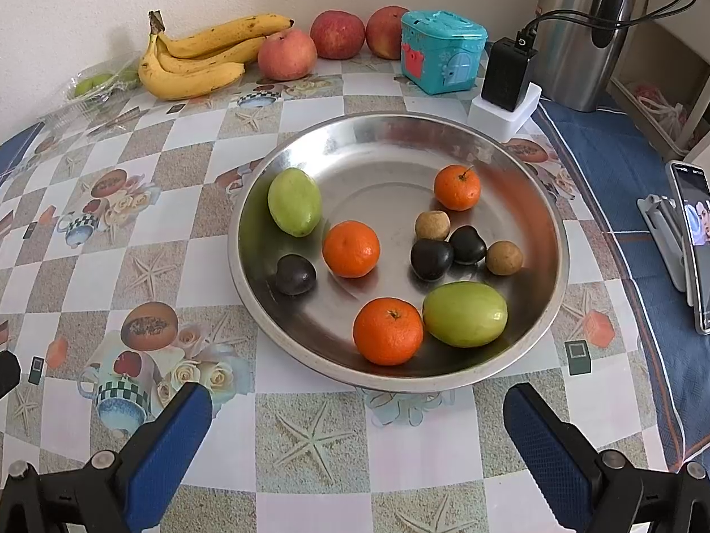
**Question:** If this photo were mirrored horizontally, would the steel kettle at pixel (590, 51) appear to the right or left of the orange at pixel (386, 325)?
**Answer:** left

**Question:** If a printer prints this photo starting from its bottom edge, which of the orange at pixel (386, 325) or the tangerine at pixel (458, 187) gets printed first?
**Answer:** the orange

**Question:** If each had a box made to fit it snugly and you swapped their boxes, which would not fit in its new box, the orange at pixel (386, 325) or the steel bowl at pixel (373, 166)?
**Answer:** the steel bowl

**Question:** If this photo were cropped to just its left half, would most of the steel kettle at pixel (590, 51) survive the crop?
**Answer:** no

